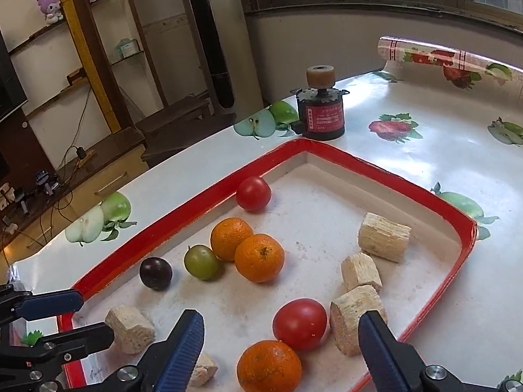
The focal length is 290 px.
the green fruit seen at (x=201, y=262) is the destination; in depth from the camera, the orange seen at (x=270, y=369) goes farther
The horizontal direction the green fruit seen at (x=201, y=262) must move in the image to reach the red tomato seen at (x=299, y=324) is right.
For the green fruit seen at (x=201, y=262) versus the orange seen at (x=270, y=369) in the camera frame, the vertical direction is up.
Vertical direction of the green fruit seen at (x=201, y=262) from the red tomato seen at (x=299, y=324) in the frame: up
